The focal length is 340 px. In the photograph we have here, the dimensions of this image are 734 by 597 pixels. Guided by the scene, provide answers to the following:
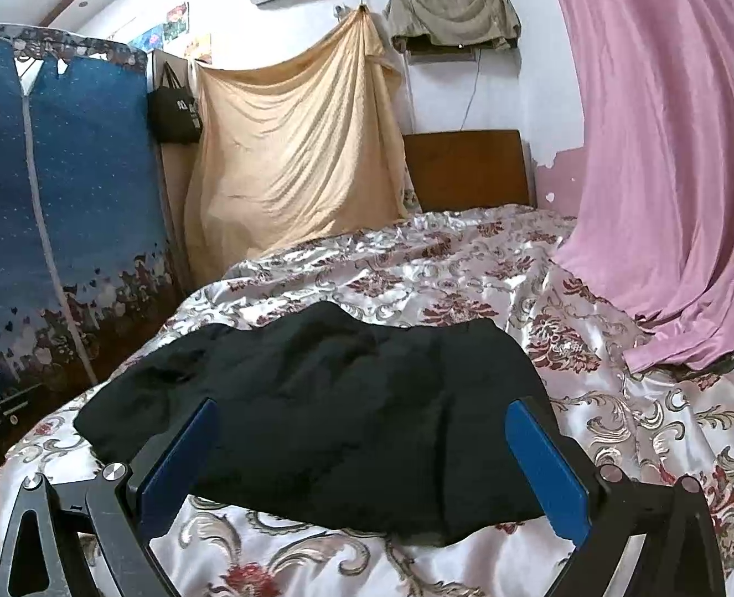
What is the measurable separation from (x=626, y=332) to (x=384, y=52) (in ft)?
6.530

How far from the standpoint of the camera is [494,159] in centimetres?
179.6

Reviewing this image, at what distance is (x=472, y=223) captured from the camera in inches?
61.61

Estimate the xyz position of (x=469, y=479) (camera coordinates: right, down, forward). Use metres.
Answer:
(0.083, 0.144, 0.235)

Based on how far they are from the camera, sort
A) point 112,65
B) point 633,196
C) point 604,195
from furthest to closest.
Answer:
point 112,65 > point 604,195 > point 633,196

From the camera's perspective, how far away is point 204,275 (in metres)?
1.617

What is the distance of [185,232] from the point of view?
1.575m

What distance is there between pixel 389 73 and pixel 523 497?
2.135 m

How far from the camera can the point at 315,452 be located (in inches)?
10.06

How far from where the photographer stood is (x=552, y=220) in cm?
130.6

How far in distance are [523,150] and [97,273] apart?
2.269 m

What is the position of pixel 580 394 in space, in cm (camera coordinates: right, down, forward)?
(27.2, 12.0, 35.8)

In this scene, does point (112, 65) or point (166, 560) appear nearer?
point (166, 560)

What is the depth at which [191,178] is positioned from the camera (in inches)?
61.55

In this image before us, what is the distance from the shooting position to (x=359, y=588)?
0.159 metres

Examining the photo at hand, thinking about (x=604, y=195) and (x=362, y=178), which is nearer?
(x=604, y=195)

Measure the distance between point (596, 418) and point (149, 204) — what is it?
1.642 m

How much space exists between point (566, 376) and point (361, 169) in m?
1.511

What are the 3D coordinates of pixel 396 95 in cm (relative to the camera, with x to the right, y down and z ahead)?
(18.6, -124.1, 181.2)

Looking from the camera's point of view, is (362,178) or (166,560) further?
(362,178)

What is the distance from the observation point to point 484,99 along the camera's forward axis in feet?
5.710

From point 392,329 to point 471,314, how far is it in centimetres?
29.5

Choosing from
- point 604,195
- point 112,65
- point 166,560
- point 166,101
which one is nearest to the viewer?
point 166,560
